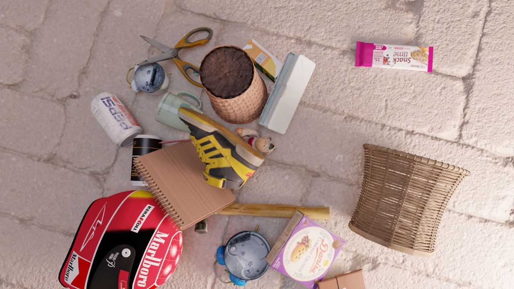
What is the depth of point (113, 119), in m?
0.92
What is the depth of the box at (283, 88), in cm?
92.0
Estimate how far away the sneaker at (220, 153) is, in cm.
87.9
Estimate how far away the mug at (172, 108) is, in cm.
95.6
